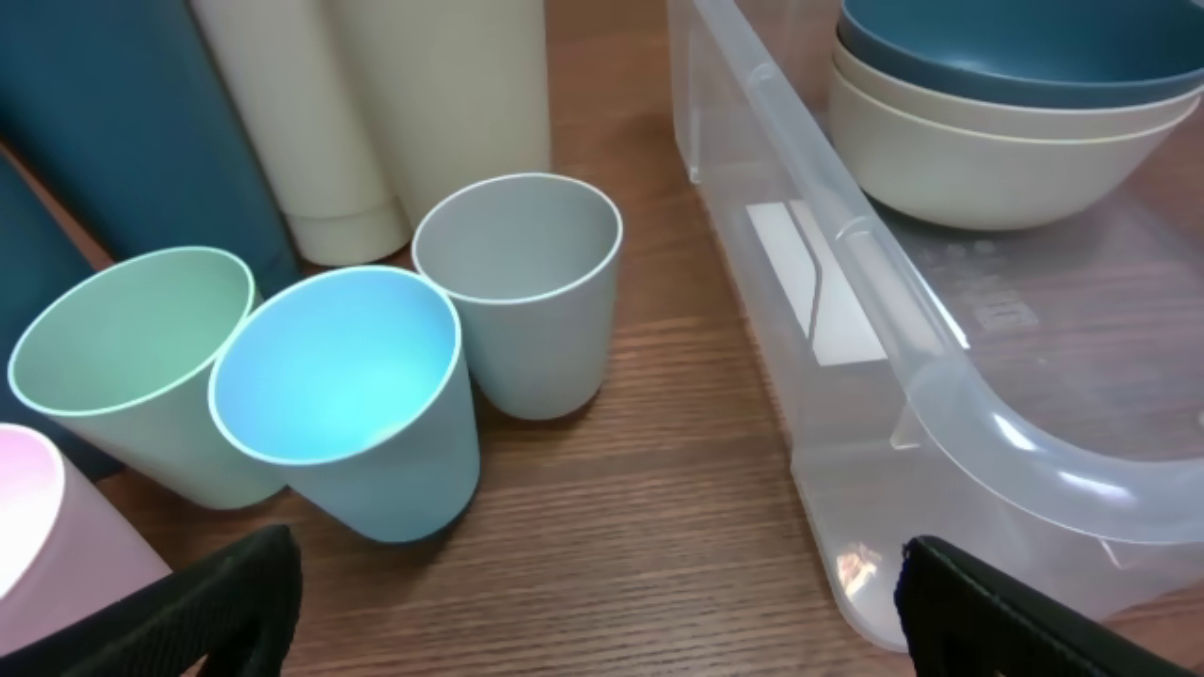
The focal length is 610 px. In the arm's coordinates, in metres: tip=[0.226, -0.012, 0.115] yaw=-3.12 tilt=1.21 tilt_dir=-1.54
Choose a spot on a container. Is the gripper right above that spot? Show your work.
Container: at (992, 410)
Spot straight below the gripper: below the image
Error right in the image ≈ 0.074 m
Error up in the image ≈ 0.028 m
Image right, in the arm's axes = (cos(yaw), sin(yaw)) = (cos(-3.12), sin(-3.12)) = (-1.000, -0.022)
Image up, in the arm's axes = (-sin(yaw), cos(yaw)) = (0.022, -1.000)
Move = error right × image right + error up × image up = 0.074 × (-1.000, -0.022) + 0.028 × (0.022, -1.000) = (-0.073, -0.030) m
Goal = tip + move = (0.226, -0.012) + (-0.073, -0.030) = (0.153, -0.042) m
Distance to move = √((-0.073)² + (-0.030)²) = 0.079 m
Lined up (within 0.02 m)? 0.079 ≥ 0.02, so no
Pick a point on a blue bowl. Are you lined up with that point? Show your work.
Blue bowl: at (1022, 53)
Spot straight below the gripper: below the image
Error right in the image ≈ 0.245 m
Error up in the image ≈ 0.329 m
Image right, in the arm's axes = (cos(yaw), sin(yaw)) = (cos(-3.12), sin(-3.12)) = (-1.000, -0.022)
Image up, in the arm's axes = (-sin(yaw), cos(yaw)) = (0.022, -1.000)
Move = error right × image right + error up × image up = 0.245 × (-1.000, -0.022) + 0.329 × (0.022, -1.000) = (-0.238, -0.334) m
Goal = tip + move = (0.226, -0.012) + (-0.238, -0.334) = (-0.012, -0.346) m
Distance to move = √((-0.238)² + (-0.334)²) = 0.410 m
Lined up (within 0.02 m)? 0.410 ≥ 0.02, so no
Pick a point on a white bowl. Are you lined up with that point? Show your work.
White bowl: at (960, 177)
Spot straight below the gripper: below the image
Error right in the image ≈ 0.165 m
Error up in the image ≈ 0.210 m
Image right, in the arm's axes = (cos(yaw), sin(yaw)) = (cos(-3.12), sin(-3.12)) = (-1.000, -0.022)
Image up, in the arm's axes = (-sin(yaw), cos(yaw)) = (0.022, -1.000)
Move = error right × image right + error up × image up = 0.165 × (-1.000, -0.022) + 0.210 × (0.022, -1.000) = (-0.160, -0.214) m
Goal = tip + move = (0.226, -0.012) + (-0.160, -0.214) = (0.066, -0.226) m
Distance to move = √((-0.160)² + (-0.214)²) = 0.267 m
Lined up (within 0.02 m)? 0.267 ≥ 0.02, so no
